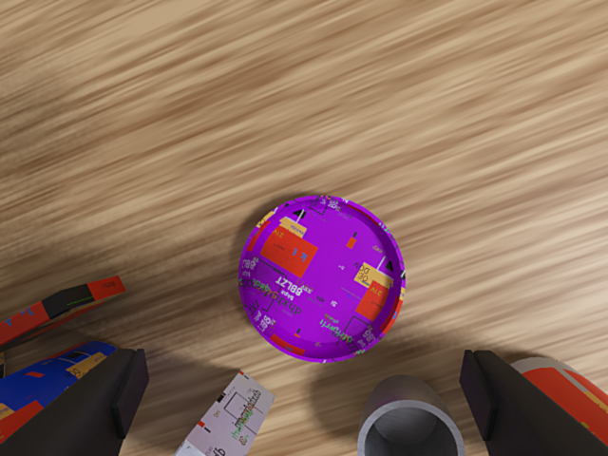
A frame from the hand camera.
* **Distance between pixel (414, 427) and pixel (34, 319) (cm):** 19.1
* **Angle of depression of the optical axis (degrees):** 82
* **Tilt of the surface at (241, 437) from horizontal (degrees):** 90
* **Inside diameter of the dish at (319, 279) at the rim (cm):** 8.0
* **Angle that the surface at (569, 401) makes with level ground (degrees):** 90
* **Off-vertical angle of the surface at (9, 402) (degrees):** 0
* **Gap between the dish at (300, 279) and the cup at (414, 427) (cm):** 1.8
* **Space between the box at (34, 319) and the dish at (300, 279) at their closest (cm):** 7.0
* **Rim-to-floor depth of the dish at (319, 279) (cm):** 1.2
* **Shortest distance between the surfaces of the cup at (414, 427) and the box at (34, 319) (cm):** 14.1
